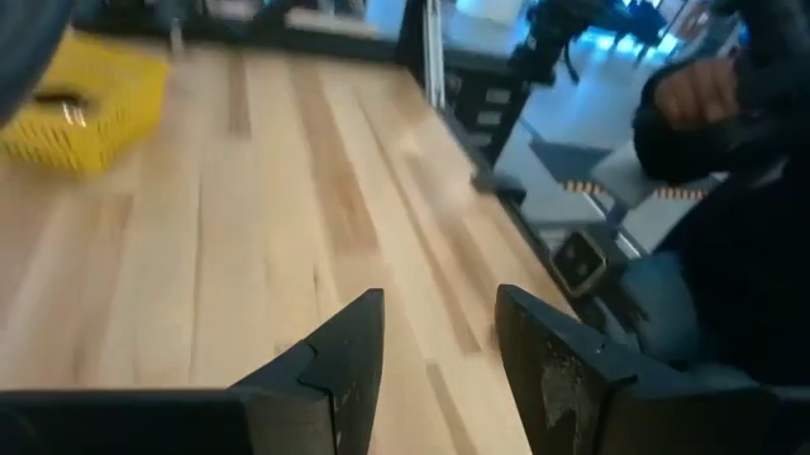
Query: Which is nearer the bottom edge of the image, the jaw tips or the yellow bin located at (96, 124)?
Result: The jaw tips are nearer the bottom of the image than the yellow bin located at (96, 124).
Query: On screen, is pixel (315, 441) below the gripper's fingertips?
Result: Yes.
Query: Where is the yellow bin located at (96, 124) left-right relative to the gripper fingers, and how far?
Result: My estimate is 228 millimeters left.
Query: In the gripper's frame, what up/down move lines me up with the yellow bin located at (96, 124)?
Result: It's 29 millimeters up.
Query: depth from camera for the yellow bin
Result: I'd say 283 millimeters.
